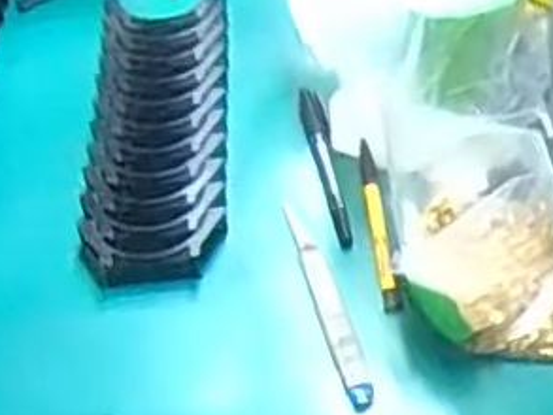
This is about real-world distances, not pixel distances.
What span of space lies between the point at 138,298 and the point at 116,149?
0.110 metres

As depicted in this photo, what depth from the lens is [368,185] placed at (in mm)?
741

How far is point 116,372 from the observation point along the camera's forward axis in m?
0.671

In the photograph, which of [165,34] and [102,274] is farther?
[165,34]

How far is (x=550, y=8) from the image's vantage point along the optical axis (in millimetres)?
723

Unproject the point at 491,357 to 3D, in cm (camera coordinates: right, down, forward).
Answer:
(12.4, 8.6, 66.6)

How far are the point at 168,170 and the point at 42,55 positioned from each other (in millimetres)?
175

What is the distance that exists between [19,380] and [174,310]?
0.099 m

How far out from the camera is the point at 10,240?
0.727 meters

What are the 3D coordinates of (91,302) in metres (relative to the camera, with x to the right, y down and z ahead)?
(-0.112, 0.058, 0.707)

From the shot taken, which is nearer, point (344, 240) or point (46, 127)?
point (344, 240)

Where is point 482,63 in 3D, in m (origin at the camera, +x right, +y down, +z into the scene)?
(0.124, -0.087, 0.687)

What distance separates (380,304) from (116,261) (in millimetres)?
164

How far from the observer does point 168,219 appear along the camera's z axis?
718 mm

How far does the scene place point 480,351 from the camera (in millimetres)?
666

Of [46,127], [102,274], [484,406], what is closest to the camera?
[484,406]

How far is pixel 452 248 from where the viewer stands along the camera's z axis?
26.97 inches

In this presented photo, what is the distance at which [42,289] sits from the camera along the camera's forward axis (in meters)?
0.706

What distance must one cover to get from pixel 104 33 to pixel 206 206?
7.68 inches

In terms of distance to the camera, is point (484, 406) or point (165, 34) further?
point (165, 34)

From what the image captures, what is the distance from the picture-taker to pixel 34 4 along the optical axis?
0.910 m

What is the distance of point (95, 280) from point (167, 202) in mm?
65

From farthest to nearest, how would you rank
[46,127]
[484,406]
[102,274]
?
[46,127] → [102,274] → [484,406]
